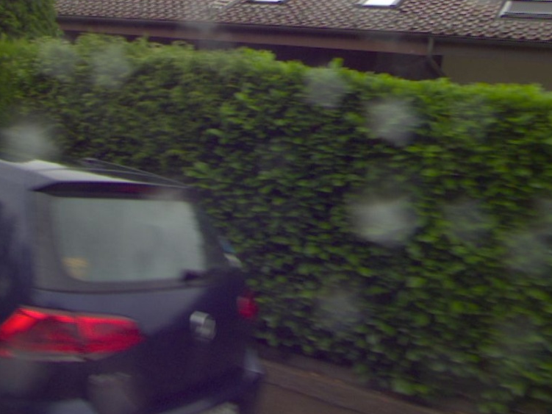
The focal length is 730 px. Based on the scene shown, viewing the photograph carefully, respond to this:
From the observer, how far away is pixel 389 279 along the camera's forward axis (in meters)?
4.94

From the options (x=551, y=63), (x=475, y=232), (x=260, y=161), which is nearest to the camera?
(x=475, y=232)

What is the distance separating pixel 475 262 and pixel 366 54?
32.3ft

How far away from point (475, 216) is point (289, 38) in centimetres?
932

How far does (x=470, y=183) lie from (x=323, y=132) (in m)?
1.07

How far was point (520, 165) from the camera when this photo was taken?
458 cm

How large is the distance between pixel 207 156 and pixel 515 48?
814cm

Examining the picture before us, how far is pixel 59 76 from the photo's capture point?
250 inches

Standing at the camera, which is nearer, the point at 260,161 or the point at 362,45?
the point at 260,161

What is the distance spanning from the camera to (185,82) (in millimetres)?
5695

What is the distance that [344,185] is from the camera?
5.13 m

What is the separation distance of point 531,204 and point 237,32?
10.1 meters

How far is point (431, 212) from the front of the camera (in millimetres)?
4827

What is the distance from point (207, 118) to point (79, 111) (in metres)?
1.30

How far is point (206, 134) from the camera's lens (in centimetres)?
561

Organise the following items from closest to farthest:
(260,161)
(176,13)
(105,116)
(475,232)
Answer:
(475,232) < (260,161) < (105,116) < (176,13)

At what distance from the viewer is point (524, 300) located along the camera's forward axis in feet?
15.0

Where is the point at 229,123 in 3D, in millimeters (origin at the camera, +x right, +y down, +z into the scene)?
(-363, -622, 5533)

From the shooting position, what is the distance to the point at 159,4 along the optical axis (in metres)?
14.7

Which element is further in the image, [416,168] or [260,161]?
[260,161]

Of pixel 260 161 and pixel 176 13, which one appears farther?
pixel 176 13

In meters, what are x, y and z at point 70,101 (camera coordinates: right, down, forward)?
(-1.81, -0.89, 6.22)

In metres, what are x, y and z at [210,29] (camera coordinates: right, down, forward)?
(-1.31, -3.36, 14.07)
